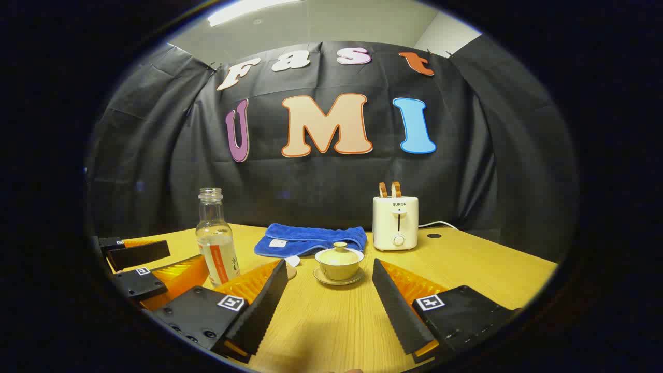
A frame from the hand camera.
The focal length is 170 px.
### Along the viewing direction, how far away is the folded blue cloth near <311, 239>?
approximately 46.7 cm

### Along the viewing direction, how far away is the spot at <297, 267>?
approximately 33.7 cm

### Along the viewing direction, how far away is the spot at <356, 83>?
approximately 61.1 cm

### Along the viewing direction, how far away is the bottle near <215, 243>?
approximately 17.9 cm

### Along the viewing direction, how far away is the spot at <352, 75>?
approximately 61.0 cm

### Along the viewing direction, how far away is the white toaster near <395, 223>?
approximately 41.4 cm

### What is the depth value of the spot at <445, 104>?
approximately 56.4 cm

### Depth reading at the spot at <398, 274>?
approximately 11.0 cm

